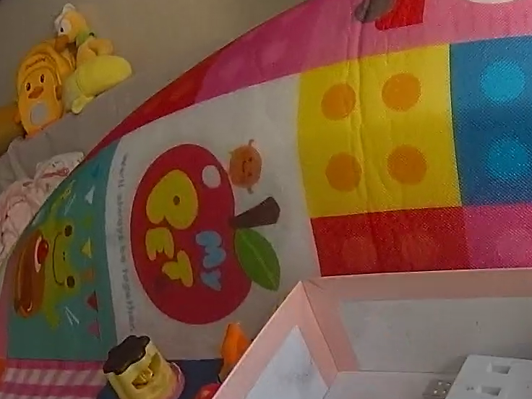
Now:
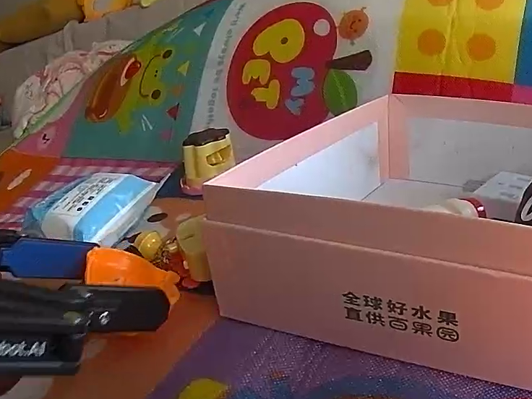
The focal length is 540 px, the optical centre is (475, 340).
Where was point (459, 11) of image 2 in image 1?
[366, 120]
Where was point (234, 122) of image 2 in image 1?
[156, 308]
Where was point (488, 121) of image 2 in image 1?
[435, 298]
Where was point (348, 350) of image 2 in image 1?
out of view
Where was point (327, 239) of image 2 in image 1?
out of view
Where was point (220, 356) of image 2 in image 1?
out of view
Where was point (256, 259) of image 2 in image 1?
out of view
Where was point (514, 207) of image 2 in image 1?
out of view
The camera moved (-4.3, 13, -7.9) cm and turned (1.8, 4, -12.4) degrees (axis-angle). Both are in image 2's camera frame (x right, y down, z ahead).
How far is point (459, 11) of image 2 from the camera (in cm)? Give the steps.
Same point in image 1: (366, 120)
Lens distortion: too large to triangulate
Depth ≈ 37.3 cm
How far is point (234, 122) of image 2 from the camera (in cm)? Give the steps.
Same point in image 1: (156, 308)
Lens distortion: too large to triangulate
Depth ≈ 42.9 cm
